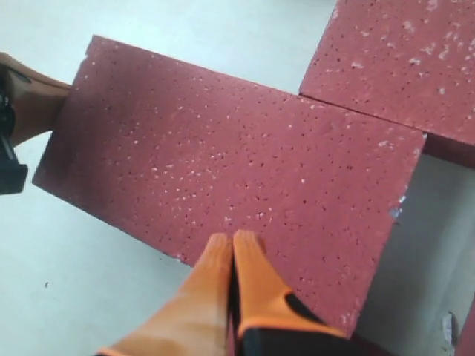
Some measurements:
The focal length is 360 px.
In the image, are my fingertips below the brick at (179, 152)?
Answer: yes
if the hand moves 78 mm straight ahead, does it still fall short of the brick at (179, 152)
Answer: yes
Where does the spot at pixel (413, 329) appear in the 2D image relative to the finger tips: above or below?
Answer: below
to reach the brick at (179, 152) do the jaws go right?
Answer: no
